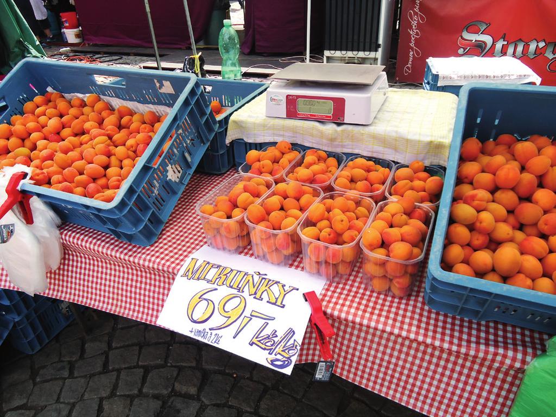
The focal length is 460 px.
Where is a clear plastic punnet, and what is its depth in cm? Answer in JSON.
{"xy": [396, 268], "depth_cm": 84.1}
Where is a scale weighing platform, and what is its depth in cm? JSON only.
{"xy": [327, 92], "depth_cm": 109.1}
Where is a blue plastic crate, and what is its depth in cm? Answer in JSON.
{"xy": [229, 101], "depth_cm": 148.6}
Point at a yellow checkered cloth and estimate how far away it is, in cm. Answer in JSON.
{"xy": [378, 138], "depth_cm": 108.5}
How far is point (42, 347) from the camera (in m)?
1.414
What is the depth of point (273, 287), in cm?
91.5
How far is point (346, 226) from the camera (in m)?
0.896
